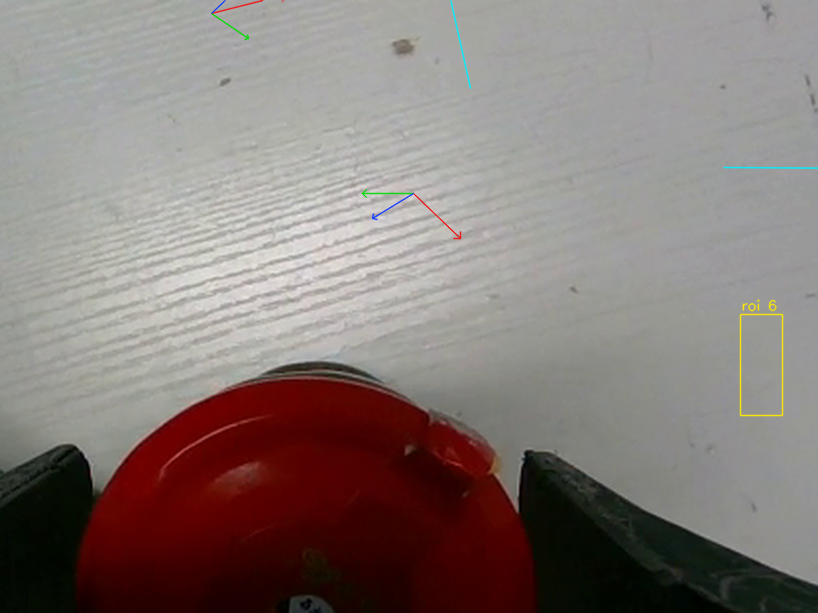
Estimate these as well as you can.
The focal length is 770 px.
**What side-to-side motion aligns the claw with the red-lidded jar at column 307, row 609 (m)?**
0.003 m to the right

